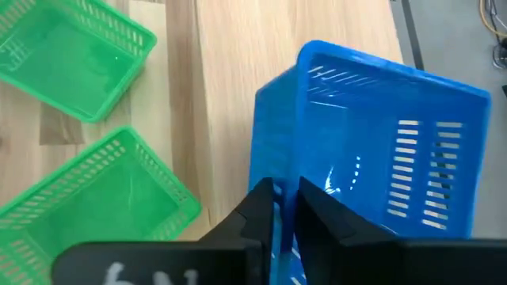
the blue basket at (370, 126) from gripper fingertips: 12 cm
